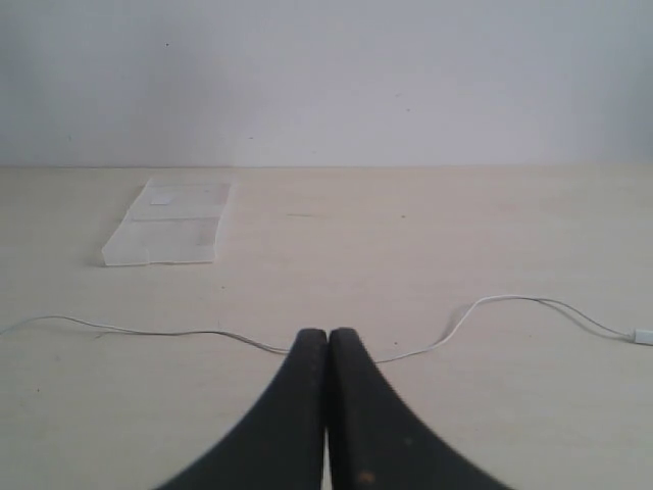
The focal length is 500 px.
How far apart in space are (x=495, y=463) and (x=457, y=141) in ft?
1.525

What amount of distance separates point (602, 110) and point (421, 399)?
1.645ft

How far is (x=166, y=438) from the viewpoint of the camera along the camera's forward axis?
336 millimetres

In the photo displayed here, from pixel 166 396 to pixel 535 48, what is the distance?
0.563 meters

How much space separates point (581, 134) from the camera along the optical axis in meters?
0.680

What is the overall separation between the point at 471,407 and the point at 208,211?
0.379 meters

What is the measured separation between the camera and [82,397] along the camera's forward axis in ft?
1.202

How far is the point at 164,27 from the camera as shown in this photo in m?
0.623

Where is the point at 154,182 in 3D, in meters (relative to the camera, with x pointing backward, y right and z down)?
(-0.680, -0.229, -0.059)

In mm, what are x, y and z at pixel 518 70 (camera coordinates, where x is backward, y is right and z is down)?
(-635, 243, -195)

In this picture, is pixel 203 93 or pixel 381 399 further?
pixel 203 93

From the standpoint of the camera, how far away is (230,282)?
48.4 centimetres

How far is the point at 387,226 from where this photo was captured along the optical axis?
57.3cm

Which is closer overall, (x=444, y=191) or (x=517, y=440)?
(x=517, y=440)

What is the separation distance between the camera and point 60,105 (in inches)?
26.93

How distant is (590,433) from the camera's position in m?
0.335

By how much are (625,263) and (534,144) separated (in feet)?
0.781

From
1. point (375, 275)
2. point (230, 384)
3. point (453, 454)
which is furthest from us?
point (375, 275)

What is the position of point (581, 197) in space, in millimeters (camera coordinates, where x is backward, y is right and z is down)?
(-631, 319, -36)

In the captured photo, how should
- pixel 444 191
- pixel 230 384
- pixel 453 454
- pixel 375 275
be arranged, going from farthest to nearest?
pixel 444 191
pixel 375 275
pixel 230 384
pixel 453 454

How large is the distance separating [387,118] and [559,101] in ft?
0.727

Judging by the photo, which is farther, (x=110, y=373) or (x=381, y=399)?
(x=110, y=373)

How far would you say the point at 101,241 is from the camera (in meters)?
0.552
